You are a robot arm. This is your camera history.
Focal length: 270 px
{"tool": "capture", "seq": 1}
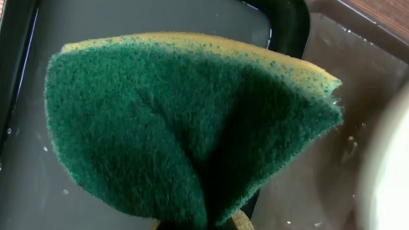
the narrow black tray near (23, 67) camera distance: 0.165 m.
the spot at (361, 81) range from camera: 0.295 m.
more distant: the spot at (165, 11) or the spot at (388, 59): The spot at (388, 59).
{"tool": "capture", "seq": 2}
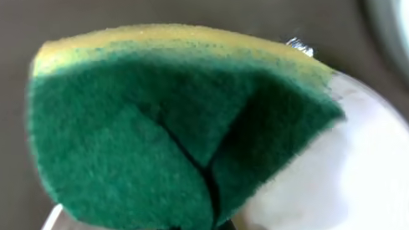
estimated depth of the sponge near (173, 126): 0.069 m.
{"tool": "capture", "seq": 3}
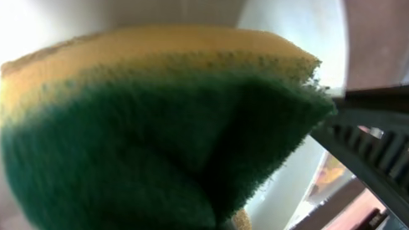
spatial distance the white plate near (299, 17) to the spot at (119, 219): 0.101 m.
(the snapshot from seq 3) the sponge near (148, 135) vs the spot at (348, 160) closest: The sponge near (148, 135).
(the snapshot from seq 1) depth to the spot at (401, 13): 0.308 m.
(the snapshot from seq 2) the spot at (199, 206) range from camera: 0.068 m.
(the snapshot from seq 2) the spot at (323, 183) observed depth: 0.125 m.
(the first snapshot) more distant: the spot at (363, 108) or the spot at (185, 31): The spot at (363, 108).
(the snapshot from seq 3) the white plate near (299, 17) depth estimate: 0.113 m.
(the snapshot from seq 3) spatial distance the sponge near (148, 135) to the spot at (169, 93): 0.013 m.
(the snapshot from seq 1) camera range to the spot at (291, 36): 0.215 m.
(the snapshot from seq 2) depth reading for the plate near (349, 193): 0.126 m.
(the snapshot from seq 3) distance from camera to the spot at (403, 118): 0.098 m.
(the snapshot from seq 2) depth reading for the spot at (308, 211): 0.123 m.
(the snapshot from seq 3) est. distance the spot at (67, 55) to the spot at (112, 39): 0.011 m.
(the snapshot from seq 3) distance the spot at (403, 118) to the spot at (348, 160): 0.029 m.
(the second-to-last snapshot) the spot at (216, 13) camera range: 0.111 m.
